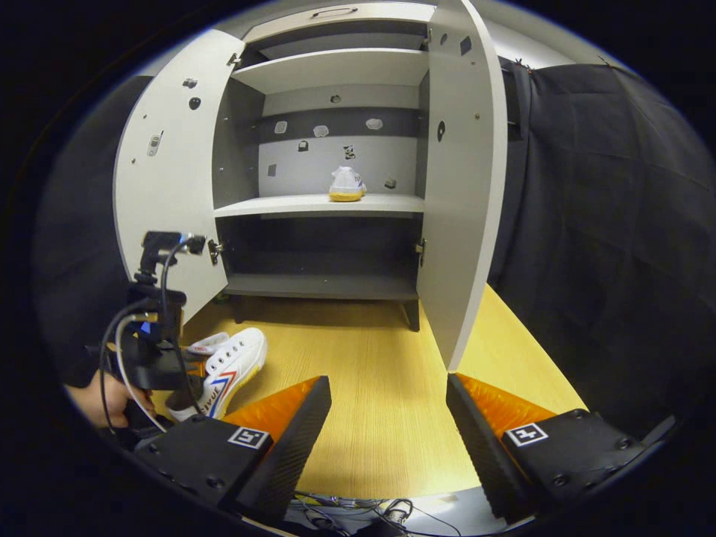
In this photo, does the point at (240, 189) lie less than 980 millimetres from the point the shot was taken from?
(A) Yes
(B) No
(A) Yes
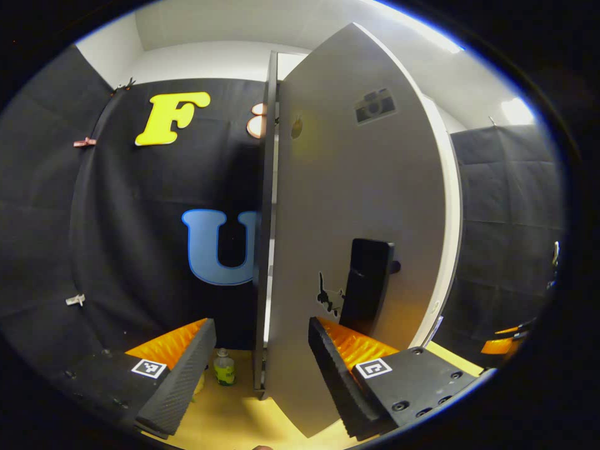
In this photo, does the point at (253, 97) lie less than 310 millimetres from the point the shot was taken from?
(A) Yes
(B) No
(B) No
